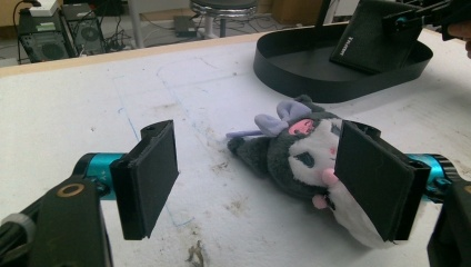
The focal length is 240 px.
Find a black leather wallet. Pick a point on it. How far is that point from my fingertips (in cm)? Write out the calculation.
Where the fingertips would meet: pixel (256, 149), depth ≈ 11.4 cm
Black leather wallet: pixel (371, 51), depth ≈ 35.7 cm
Ahead = object depth - fingertip depth = 35.7 - 11.4 = 24.3 cm
Right of the fingertips ≈ 19.3 cm
Down from the fingertips ≈ -12.9 cm
Distance = sqrt(ahead^2 + right^2 + down^2) = sqrt(24.3^2 + 19.3^2 + (-12.9)^2) = 33.6 cm
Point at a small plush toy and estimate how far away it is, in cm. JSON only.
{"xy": [291, 154], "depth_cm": 16.4}
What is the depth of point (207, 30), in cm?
194.8
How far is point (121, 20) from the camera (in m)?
2.066
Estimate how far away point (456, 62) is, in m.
0.419
